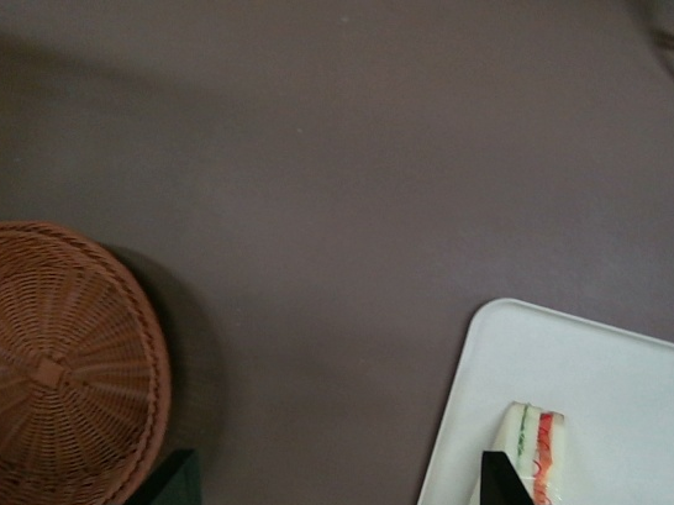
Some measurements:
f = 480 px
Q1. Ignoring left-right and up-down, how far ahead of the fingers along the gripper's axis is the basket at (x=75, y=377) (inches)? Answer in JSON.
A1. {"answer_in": 11.8}

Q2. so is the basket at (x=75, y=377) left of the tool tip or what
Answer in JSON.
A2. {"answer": true}

